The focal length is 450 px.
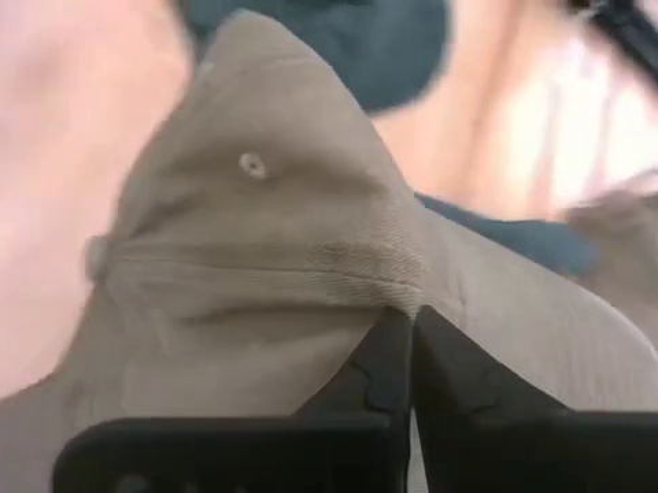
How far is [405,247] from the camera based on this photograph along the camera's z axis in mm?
122

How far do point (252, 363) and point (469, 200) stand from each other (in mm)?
272

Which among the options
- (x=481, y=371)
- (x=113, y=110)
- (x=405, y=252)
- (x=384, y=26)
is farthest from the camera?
(x=384, y=26)

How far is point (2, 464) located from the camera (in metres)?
0.21

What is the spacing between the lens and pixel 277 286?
0.424 ft

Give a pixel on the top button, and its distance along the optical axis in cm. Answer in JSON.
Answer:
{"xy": [254, 165], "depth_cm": 14.4}

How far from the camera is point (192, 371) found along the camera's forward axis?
0.457 feet

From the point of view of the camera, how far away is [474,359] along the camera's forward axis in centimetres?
7.4

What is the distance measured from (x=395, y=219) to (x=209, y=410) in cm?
7.6

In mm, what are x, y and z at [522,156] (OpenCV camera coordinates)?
(178, -82, 393)

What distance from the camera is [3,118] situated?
0.24 meters

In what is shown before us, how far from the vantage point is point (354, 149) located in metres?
0.14

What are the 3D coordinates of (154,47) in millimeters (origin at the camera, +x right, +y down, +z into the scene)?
(-104, -120, 277)

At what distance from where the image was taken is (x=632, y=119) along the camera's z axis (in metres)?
0.49

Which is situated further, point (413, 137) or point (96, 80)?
point (413, 137)

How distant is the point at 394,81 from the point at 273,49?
0.20 meters

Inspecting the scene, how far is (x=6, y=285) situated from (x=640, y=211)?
431 millimetres

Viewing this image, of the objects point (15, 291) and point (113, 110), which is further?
point (113, 110)
